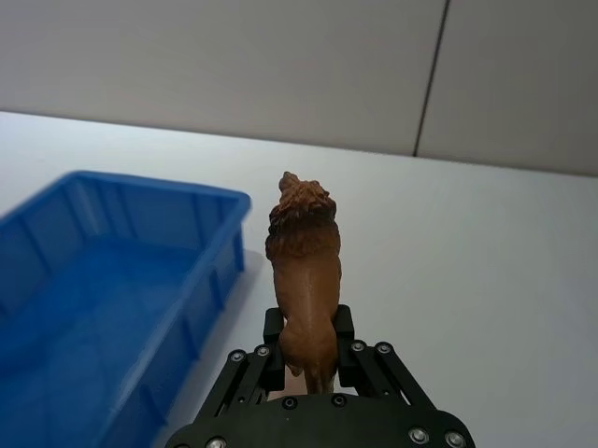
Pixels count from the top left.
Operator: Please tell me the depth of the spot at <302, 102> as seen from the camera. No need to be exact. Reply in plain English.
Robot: I'd estimate 53 cm.
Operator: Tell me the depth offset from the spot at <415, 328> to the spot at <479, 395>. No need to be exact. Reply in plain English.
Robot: Around -4 cm, I think.
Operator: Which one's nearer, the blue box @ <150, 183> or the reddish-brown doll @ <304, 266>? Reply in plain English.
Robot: Should be the reddish-brown doll.
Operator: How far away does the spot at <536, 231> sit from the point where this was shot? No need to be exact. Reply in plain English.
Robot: Roughly 40 cm from the viewpoint.
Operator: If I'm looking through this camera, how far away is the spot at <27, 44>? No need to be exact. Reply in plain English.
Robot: Roughly 56 cm.
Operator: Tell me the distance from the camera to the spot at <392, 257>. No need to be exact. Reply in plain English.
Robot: I'd say 37 cm.
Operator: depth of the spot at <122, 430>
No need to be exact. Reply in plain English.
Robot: Somewhere near 18 cm.
